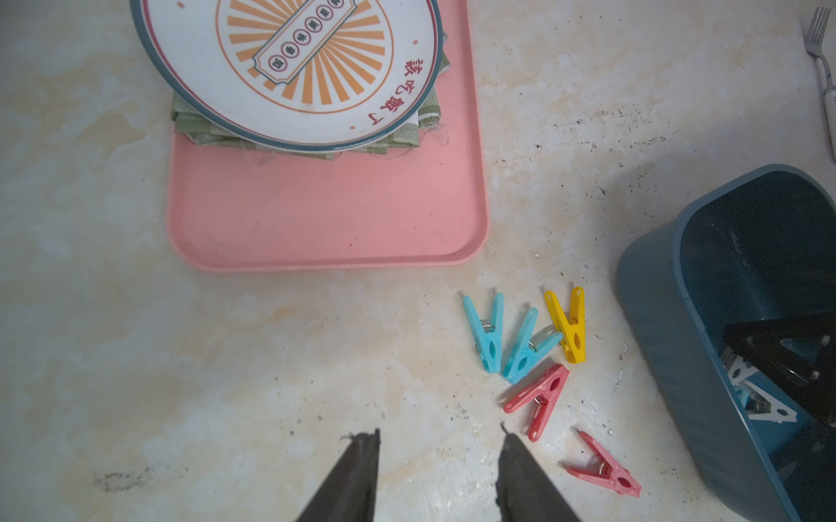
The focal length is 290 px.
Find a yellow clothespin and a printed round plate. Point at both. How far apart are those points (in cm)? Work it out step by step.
Yellow clothespin: at (573, 327), depth ≈ 22.2 cm
Printed round plate: at (309, 75), depth ≈ 21.4 cm
Offset in the image plane ≈ 26.2 cm
Depth offset = 22.2 - 21.4 = 0.8 cm
Distance = √(offset in the image plane² + depth offset²) = √(26.2² + 0.8²) = 26.2 cm
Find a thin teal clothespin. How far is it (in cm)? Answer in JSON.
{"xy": [489, 339], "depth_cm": 20.9}
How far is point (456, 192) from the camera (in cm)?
23.5
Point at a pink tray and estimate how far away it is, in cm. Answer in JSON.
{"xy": [262, 211], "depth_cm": 20.7}
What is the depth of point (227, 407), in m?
0.18
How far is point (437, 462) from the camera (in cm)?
20.1
